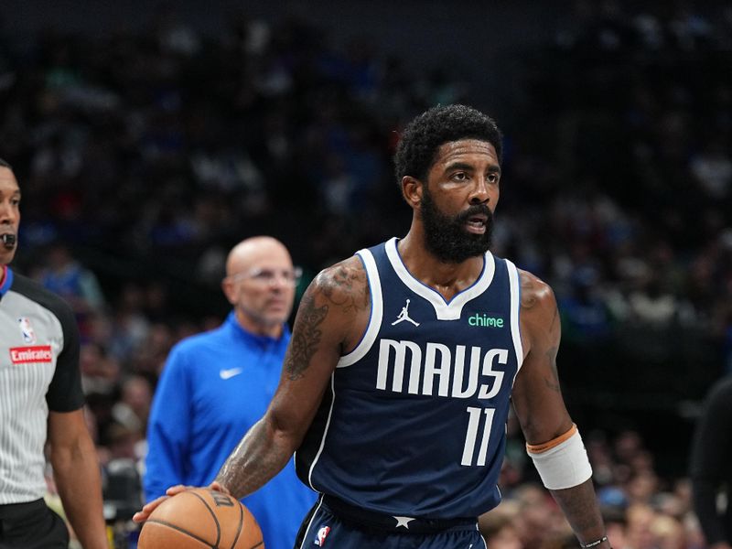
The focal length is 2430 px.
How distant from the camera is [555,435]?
8.35 m

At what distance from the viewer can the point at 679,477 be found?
3006 cm

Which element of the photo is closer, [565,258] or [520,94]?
[565,258]

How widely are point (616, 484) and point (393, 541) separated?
18.5m

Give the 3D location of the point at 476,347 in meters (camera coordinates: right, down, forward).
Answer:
(0.35, 0.23, 7.73)

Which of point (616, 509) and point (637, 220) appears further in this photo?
point (637, 220)

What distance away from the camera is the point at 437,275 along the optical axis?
7.90m

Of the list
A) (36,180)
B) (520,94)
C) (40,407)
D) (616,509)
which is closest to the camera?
(40,407)

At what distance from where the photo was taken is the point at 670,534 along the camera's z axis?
18062 millimetres

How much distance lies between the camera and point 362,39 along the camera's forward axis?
38969mm

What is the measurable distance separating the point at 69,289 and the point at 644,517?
8200 mm

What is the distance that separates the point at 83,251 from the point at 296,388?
66.9 feet

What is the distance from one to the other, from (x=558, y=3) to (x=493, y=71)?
5.33ft

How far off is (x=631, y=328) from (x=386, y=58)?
1081 cm

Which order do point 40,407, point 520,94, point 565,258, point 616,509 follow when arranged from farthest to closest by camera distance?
1. point 520,94
2. point 565,258
3. point 616,509
4. point 40,407

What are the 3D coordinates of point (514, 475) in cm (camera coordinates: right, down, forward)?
(146, 198, 2389)

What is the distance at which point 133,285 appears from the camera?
2708 centimetres

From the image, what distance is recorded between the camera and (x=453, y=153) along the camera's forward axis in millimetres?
7707

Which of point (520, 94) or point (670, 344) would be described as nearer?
point (670, 344)

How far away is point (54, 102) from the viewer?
101 ft

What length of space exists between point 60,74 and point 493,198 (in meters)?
24.9

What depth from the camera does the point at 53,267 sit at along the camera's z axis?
24969 millimetres

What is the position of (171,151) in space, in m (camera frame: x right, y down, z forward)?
(-2.57, -1.63, 32.16)
